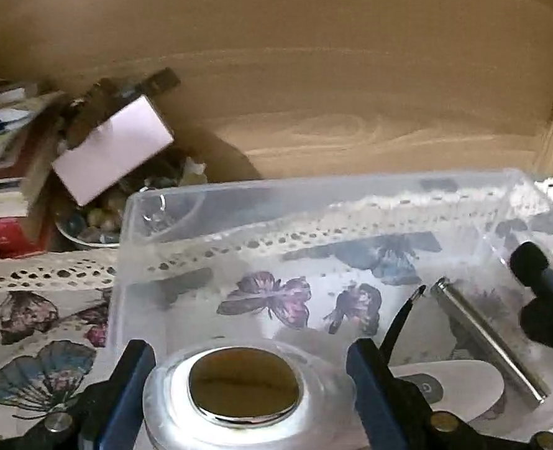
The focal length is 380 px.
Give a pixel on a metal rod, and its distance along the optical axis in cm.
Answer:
(489,340), 19.4 cm

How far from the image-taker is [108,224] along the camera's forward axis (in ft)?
0.71

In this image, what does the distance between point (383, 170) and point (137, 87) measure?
0.796ft

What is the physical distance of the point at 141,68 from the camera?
0.25 metres

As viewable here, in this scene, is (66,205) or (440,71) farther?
(440,71)

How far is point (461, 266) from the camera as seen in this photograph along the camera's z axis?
0.26m

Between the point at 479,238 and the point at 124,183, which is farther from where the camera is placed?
the point at 479,238

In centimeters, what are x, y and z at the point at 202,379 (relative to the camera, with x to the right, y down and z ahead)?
(-1.9, 4.0, 9.3)

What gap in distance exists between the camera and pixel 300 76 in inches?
11.29

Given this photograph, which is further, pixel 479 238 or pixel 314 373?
pixel 479 238

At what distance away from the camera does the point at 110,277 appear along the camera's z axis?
209 millimetres

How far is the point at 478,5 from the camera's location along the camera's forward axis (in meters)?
0.27

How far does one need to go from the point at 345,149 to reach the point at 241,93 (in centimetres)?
11.0

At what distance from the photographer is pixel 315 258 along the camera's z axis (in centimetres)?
25.8

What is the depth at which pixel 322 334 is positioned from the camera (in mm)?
213

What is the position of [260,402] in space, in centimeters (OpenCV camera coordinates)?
(-0.4, 4.5, 9.0)

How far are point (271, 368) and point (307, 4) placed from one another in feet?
0.84

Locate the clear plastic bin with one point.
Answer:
[315,203]

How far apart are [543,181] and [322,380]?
367mm
